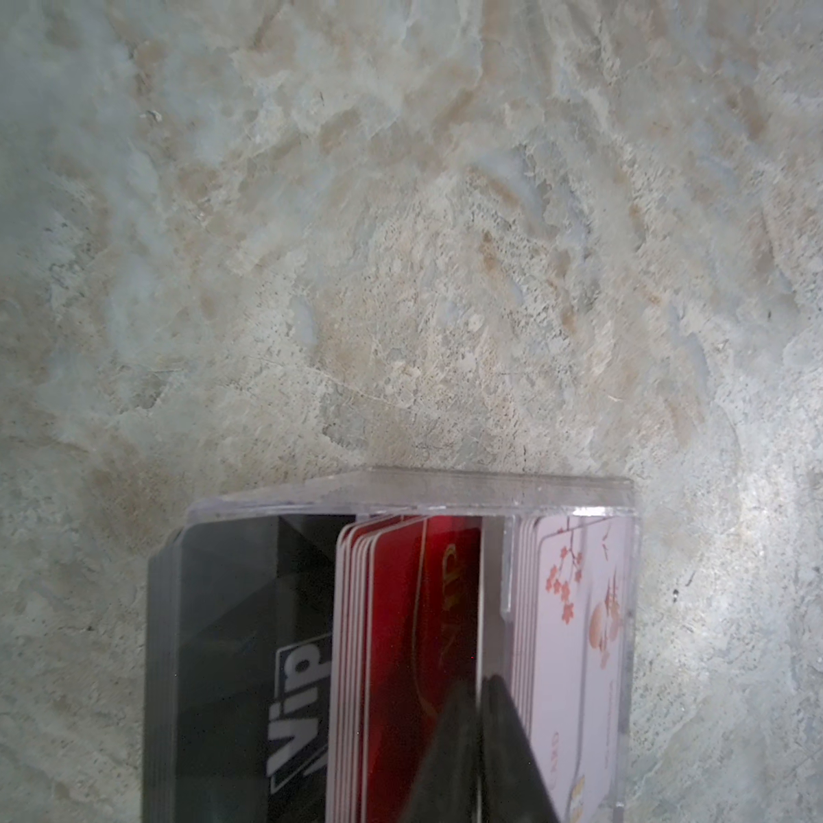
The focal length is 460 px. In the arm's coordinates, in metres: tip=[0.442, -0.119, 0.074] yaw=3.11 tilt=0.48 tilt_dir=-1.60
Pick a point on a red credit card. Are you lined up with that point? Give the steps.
Red credit card: pixel (423, 561)
Going straight down, the gripper lands at: (469, 665)
Error right in the picture ≈ -0.010 m
Error up in the picture ≈ 0.026 m
Picture right, in the arm's axes = (cos(yaw), sin(yaw)) = (cos(3.11), sin(3.11)) = (-1.000, 0.032)
Picture up, in the arm's axes = (-sin(yaw), cos(yaw)) = (-0.032, -1.000)
Move = error right · picture right + error up · picture up = -0.010 · (-1.000, 0.032) + 0.026 · (-0.032, -1.000) = (0.009, -0.026) m
Goal = tip + move = (0.442, -0.119) + (0.009, -0.026) = (0.451, -0.145) m
Distance to move = √(0.009² + (-0.026)²) = 0.028 m
Lined up (within 0.02 m)? 0.028 ≥ 0.02, so no
